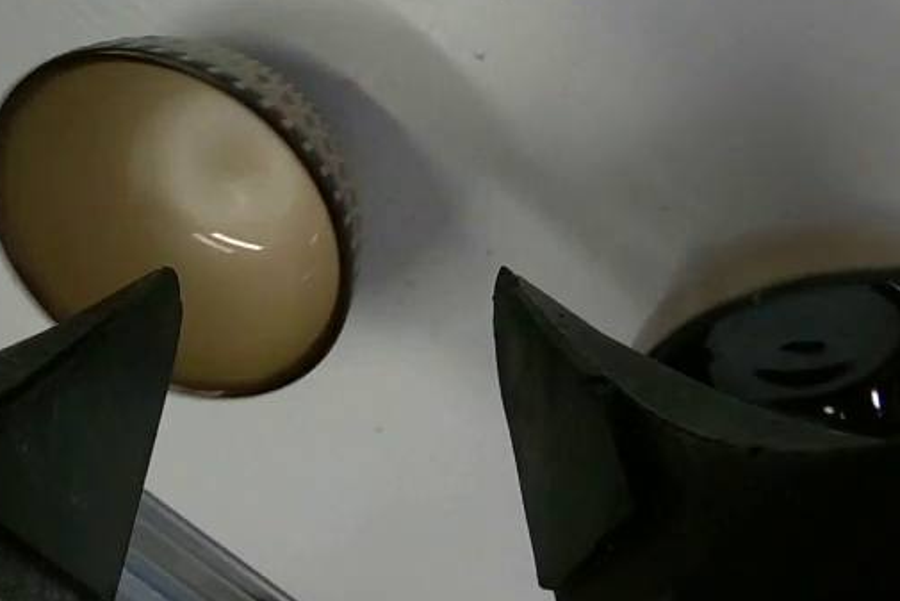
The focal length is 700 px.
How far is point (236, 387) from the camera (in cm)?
21.5
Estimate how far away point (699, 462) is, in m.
0.057
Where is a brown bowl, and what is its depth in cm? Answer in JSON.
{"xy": [175, 223], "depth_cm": 24.7}
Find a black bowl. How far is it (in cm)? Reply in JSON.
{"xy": [810, 350], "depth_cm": 19.7}
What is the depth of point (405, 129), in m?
0.224
